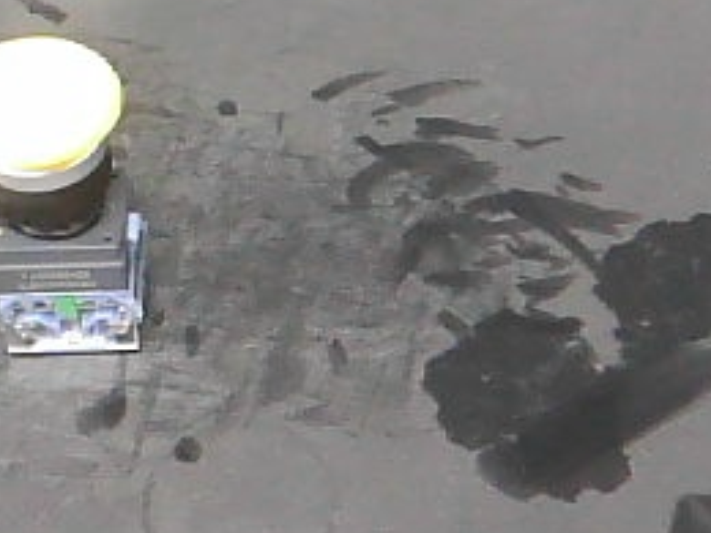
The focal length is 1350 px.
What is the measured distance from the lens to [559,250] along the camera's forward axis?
14.28 inches

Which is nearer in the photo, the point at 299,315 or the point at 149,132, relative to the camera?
the point at 299,315

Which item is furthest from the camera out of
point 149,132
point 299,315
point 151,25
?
point 151,25

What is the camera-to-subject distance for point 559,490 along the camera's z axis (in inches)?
12.40

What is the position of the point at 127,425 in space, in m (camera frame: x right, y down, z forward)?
(-0.055, 0.038, 0.324)

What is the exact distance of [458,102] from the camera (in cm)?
40.0

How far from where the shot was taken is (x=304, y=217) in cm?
36.9

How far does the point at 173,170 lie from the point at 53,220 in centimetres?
8.0

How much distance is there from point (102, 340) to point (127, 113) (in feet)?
0.286

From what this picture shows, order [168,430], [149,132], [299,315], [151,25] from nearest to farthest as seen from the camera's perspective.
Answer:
[168,430], [299,315], [149,132], [151,25]

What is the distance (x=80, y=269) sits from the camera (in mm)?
316

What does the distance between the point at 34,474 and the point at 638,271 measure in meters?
0.162

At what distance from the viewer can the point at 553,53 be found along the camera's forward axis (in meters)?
0.415

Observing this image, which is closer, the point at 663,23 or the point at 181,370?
the point at 181,370

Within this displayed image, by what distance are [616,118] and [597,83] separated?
0.051ft

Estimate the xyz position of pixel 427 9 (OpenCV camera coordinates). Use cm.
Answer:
(2.3, -8.1, 42.8)

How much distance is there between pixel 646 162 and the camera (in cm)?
38.4

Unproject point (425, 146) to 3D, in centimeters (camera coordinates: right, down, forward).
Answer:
(2.0, -3.5, 38.8)

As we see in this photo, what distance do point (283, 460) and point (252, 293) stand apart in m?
0.052

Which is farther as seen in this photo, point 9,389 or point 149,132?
point 149,132

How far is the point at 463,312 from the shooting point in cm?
34.9

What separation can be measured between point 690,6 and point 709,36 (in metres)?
0.015

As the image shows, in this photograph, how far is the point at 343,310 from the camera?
349 mm
